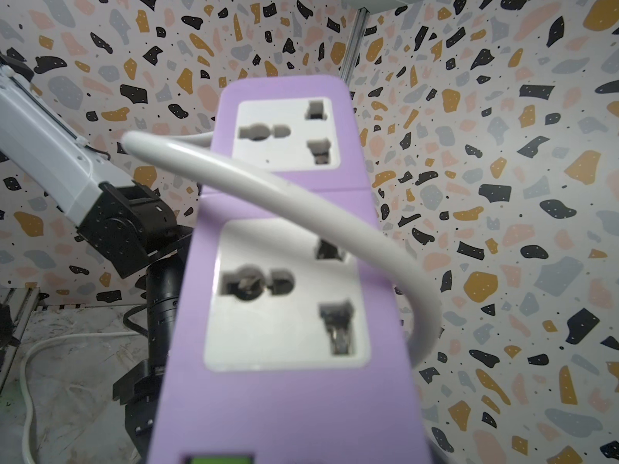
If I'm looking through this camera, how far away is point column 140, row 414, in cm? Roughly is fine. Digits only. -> 21
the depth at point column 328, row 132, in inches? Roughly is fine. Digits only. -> 3
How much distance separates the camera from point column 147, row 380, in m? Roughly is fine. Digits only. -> 0.21
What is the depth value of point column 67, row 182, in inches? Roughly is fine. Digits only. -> 9
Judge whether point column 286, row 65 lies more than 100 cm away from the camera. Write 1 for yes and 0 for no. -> 0
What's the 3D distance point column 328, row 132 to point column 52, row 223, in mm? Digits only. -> 779
